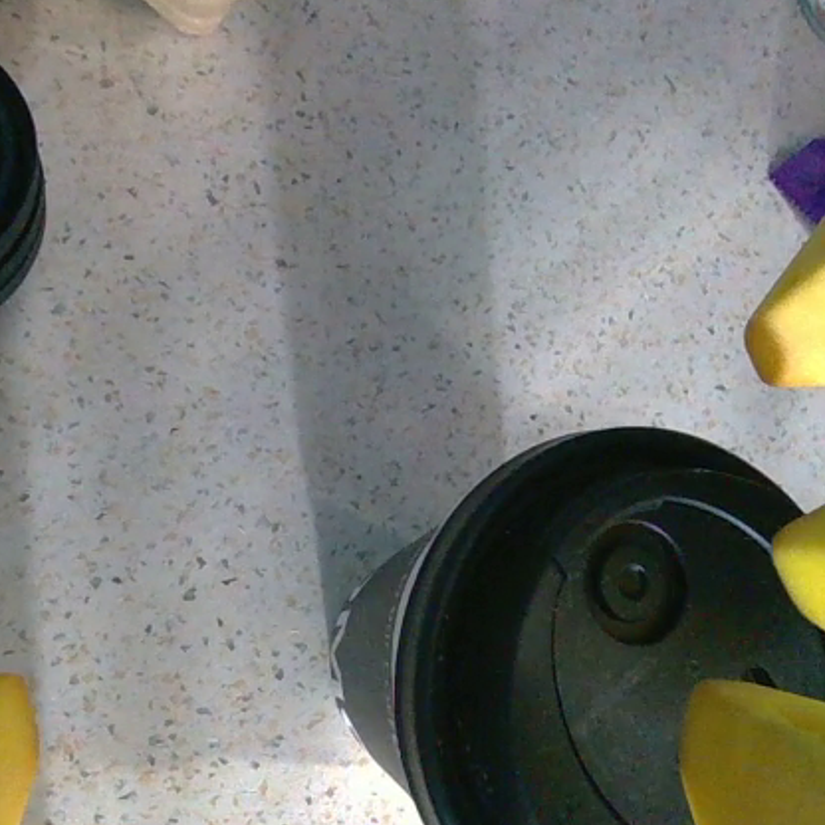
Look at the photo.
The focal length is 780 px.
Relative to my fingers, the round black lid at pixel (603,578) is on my right.
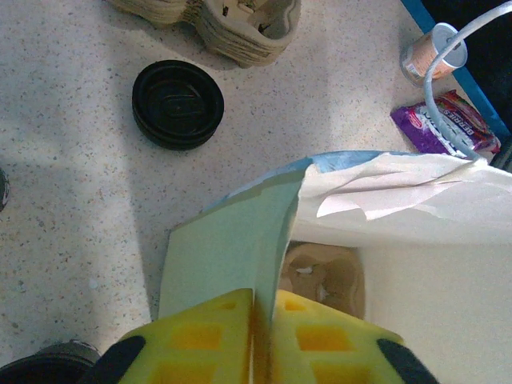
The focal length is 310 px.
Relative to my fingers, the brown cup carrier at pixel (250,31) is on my left.
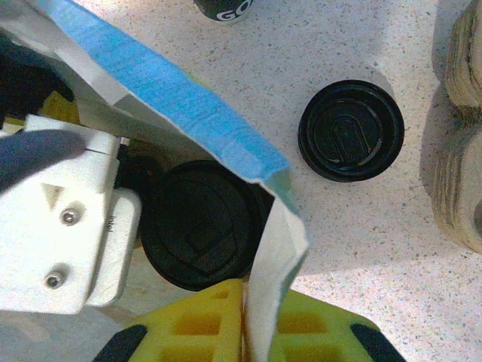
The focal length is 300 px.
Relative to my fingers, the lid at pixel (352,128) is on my right.
